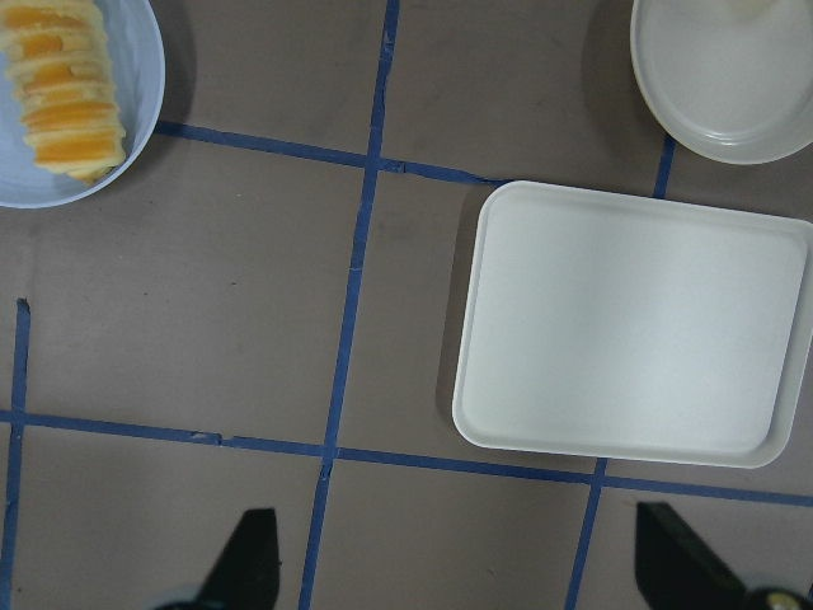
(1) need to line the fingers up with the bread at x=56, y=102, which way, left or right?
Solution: left
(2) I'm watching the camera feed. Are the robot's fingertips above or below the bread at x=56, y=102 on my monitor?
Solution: In the picture, the robot's fingertips are below the bread at x=56, y=102.
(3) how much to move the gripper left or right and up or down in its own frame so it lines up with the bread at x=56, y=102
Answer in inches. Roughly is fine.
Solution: Move 10 in to the left and 7 in up.
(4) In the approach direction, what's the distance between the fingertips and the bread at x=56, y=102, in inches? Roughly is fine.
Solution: Still 10 in.
